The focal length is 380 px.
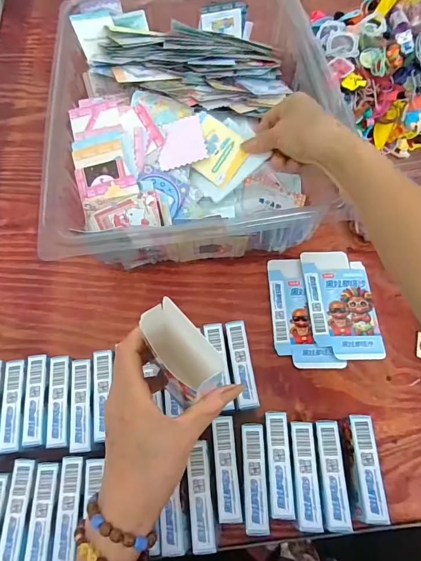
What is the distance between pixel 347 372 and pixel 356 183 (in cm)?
23.4

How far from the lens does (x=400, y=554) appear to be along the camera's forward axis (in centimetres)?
49.6

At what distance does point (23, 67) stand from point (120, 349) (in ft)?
2.254

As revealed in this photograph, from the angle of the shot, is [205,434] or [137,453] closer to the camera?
[137,453]

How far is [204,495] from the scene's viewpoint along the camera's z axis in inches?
13.73

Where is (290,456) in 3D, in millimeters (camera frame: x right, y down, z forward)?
(76, 168, 360)

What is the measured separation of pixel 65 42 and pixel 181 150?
267mm

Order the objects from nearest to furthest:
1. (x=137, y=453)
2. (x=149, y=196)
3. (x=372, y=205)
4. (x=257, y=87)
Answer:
(x=137, y=453), (x=372, y=205), (x=149, y=196), (x=257, y=87)

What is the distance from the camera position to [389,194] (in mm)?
304

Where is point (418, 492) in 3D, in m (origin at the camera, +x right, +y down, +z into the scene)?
(0.220, 0.225, 0.400)

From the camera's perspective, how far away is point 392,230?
306mm

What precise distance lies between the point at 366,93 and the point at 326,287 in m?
0.289

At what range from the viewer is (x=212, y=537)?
0.335 meters

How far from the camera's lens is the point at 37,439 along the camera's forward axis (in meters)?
0.375

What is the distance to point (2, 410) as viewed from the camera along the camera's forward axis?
387 mm

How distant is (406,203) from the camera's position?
294 mm

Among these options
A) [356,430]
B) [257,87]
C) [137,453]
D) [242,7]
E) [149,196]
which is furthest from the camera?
[242,7]

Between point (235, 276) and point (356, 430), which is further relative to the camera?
point (235, 276)

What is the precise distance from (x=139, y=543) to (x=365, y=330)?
343 millimetres

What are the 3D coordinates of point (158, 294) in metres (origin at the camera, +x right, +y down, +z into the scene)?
(-0.071, 0.019, 0.508)

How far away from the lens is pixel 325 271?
1.657 feet

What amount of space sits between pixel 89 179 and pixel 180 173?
11.2 centimetres

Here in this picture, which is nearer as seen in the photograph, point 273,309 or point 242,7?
point 273,309
